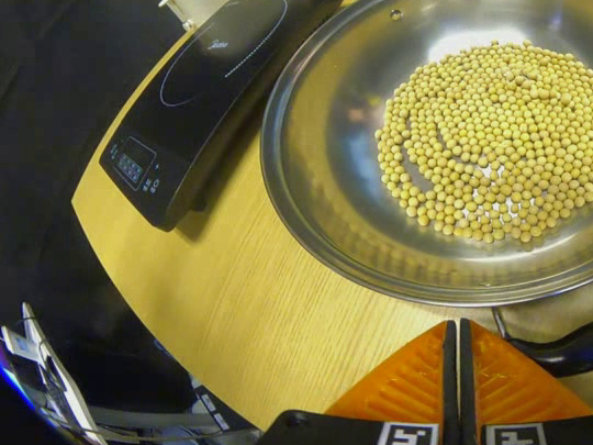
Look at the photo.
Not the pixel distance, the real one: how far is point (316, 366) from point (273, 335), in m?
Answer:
about 0.043 metres
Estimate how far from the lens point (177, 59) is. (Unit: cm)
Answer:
about 44.6 centimetres
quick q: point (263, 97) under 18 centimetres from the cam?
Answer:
no
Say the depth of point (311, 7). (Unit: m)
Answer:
about 0.320 metres
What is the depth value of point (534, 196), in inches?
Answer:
about 6.5 inches
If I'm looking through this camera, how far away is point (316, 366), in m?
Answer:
about 0.225 metres
